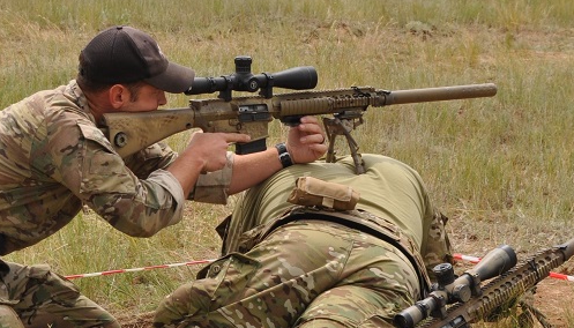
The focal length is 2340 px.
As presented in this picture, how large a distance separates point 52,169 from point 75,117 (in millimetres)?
251

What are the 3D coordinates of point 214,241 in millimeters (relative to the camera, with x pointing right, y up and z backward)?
(-422, -452, -13540)

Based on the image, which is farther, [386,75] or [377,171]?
[386,75]

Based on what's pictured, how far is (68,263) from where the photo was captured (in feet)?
40.6

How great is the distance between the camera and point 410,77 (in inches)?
801

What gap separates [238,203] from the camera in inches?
435

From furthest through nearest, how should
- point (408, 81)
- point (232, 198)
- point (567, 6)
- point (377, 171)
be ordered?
point (567, 6) > point (408, 81) > point (232, 198) > point (377, 171)

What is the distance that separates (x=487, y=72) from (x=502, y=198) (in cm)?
665

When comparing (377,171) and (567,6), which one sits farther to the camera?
(567,6)

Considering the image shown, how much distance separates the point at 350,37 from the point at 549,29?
262cm

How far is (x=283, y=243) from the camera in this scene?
9.45 meters

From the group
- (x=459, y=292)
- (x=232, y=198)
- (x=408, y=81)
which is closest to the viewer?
(x=459, y=292)

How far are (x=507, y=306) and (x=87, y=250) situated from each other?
3.51 m

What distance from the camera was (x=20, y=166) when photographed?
30.8 ft

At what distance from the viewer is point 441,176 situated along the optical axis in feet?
51.5

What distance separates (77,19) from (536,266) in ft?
49.5

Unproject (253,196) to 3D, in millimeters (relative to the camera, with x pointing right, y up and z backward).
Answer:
(-154, -151, -10757)

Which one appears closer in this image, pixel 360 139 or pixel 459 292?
pixel 459 292

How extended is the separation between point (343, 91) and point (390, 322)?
211 cm

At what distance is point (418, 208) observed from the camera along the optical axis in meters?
10.7

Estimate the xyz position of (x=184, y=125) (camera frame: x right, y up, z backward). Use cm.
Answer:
(-42, 16, -954)

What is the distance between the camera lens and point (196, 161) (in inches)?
390

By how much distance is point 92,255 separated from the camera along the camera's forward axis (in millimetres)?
12491
